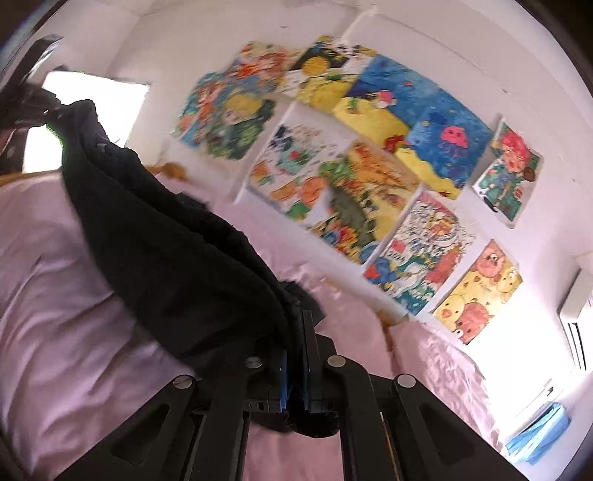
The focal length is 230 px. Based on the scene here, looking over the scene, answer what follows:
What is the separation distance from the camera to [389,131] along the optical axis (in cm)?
63.7

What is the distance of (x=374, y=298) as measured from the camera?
0.752m

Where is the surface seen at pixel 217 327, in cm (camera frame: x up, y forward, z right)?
(-5.1, 11.9, -4.6)

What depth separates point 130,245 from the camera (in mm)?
130

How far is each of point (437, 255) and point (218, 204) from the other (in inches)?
29.86

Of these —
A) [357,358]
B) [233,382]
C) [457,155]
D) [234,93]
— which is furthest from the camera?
[234,93]

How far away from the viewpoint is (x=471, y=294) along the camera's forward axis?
2.062 feet

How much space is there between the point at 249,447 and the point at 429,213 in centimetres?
76.6

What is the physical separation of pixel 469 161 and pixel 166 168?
45.81 inches

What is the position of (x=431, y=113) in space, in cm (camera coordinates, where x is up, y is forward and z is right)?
(44.8, 58.5, 46.1)

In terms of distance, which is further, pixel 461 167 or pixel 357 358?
pixel 461 167

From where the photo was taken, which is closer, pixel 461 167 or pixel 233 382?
pixel 233 382

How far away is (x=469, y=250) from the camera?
2.029ft

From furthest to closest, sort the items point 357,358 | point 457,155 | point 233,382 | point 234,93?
point 234,93 > point 457,155 > point 357,358 > point 233,382

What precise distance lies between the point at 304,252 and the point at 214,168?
0.507 meters

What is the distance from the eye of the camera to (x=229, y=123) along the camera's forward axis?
80.4cm

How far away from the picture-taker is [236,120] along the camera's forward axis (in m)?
0.795

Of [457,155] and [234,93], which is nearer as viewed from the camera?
[457,155]

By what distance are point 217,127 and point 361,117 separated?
0.576 meters

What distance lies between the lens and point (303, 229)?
0.793 metres

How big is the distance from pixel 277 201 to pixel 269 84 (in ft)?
1.579

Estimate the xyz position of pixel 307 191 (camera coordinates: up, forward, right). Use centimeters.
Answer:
(16.9, 76.2, 3.8)

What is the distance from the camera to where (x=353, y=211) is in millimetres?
728
